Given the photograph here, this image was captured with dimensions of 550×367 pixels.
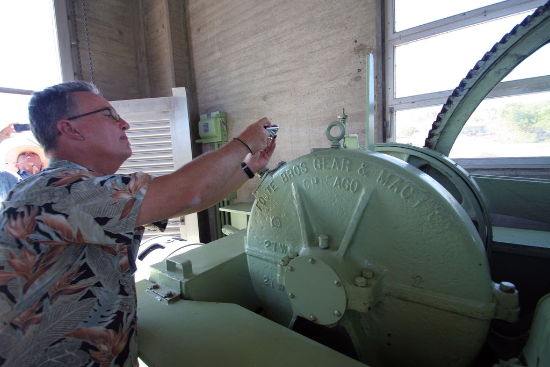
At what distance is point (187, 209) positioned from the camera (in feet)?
3.17

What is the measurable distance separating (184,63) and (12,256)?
4.07 metres

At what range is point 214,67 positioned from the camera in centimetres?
389

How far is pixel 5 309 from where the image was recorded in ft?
2.37

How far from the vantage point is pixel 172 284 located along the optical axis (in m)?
1.25

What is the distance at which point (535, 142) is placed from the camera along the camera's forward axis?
1.93 meters

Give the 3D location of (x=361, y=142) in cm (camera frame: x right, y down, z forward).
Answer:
(86, -41, 266)

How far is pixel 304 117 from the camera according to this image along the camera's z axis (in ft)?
9.82

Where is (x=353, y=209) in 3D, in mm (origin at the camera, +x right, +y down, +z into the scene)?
(265, 87, 899)

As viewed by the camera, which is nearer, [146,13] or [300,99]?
[300,99]

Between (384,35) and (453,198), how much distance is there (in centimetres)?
216

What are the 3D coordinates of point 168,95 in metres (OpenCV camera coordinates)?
(-1.68, -1.39, 4.22)

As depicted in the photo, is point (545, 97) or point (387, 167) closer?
point (387, 167)

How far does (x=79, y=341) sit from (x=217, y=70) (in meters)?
3.73

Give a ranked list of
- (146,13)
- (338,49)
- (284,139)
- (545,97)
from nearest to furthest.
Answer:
(545,97) < (338,49) < (284,139) < (146,13)

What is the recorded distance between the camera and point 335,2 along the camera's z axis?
2.60m

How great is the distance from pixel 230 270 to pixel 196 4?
4.14 meters

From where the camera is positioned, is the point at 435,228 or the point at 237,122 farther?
the point at 237,122

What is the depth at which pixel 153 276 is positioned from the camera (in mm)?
1377

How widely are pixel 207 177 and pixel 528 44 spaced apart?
1.34m

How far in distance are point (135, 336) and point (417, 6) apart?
2976 mm

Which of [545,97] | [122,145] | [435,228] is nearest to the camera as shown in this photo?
[435,228]

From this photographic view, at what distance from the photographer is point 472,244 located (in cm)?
71
